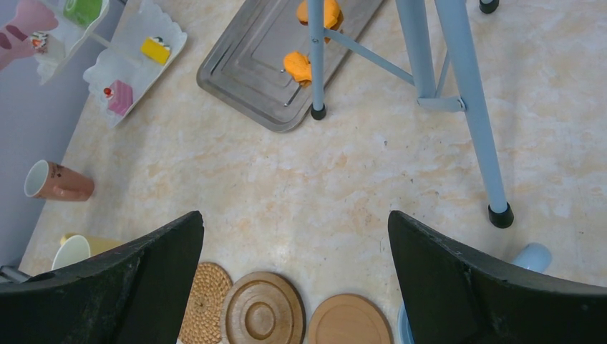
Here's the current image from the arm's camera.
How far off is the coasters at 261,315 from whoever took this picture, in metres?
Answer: 0.366
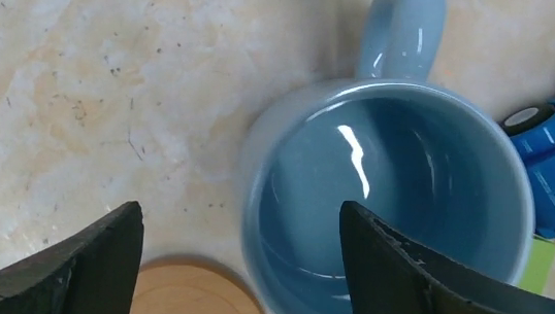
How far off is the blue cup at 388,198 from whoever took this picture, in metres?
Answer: 0.221
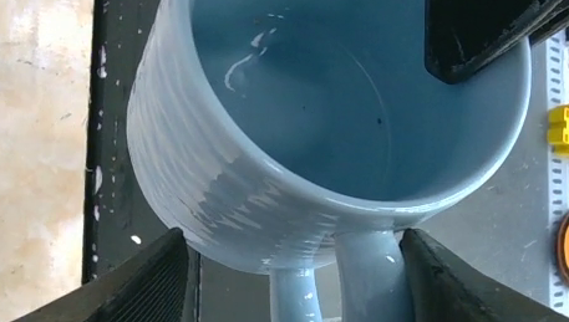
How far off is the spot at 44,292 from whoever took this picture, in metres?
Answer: 0.272
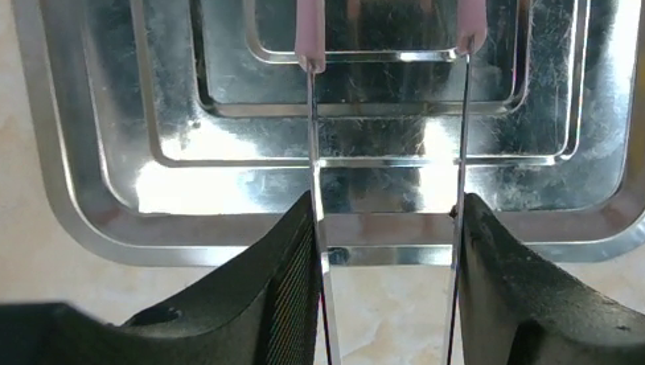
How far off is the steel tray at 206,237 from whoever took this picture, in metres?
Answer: 0.254
